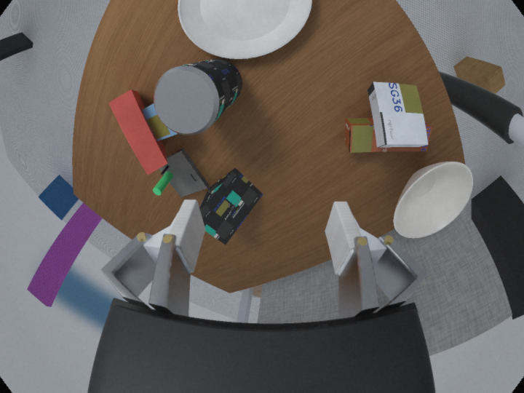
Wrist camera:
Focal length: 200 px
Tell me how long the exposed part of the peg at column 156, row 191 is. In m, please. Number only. 0.05
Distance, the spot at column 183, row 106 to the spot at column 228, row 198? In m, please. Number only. 0.20
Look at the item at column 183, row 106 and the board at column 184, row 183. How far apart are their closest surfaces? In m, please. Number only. 0.10
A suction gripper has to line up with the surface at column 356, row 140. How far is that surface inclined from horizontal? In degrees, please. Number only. 0
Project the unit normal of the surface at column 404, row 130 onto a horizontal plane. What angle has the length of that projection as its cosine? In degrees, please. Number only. 55
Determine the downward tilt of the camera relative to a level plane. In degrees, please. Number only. 48
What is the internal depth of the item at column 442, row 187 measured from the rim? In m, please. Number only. 0.06
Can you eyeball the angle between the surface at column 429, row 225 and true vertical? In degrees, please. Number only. 36
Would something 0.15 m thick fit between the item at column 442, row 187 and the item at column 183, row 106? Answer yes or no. Yes
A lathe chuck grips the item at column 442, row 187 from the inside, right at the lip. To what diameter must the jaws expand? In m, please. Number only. 0.18
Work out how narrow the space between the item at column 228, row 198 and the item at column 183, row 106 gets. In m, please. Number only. 0.11
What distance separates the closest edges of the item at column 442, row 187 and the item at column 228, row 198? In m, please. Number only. 0.24
